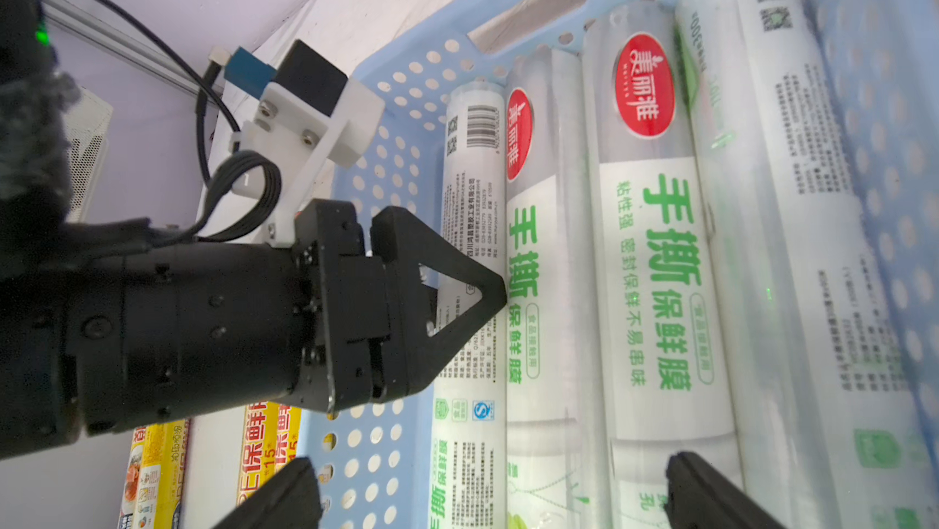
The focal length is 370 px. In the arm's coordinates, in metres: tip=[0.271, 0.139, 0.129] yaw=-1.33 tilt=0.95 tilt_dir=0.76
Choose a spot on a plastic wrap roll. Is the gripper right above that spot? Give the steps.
Plastic wrap roll: pixel (832, 446)
Spot straight below the gripper: (594, 446)
Error right in the image ≈ 0.076 m
Error up in the image ≈ 0.006 m
Image right, in the arm's axes = (cos(yaw), sin(yaw)) = (cos(-1.33), sin(-1.33)) = (0.238, -0.971)
Image up, in the arm's axes = (-sin(yaw), cos(yaw)) = (0.971, 0.238)
Move = error right × image right + error up × image up = 0.076 × (0.238, -0.971) + 0.006 × (0.971, 0.238) = (0.024, -0.072) m
Target = tip + move = (0.271, 0.139) + (0.024, -0.072) = (0.295, 0.067) m
Distance to move = √(0.024² + (-0.072)²) = 0.076 m
Lined up (within 0.02 m)? 0.076 ≥ 0.02, so no
